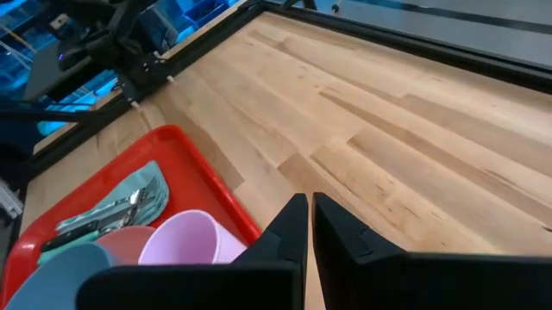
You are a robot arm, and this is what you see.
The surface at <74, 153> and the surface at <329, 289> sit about 78 cm from each other.
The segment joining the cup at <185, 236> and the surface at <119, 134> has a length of 47 cm.
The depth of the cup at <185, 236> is 28 cm.
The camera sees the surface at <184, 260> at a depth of 29 cm.
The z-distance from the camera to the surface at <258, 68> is 58 cm.
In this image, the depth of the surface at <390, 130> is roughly 36 cm.
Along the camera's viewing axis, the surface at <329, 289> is 8 cm out.
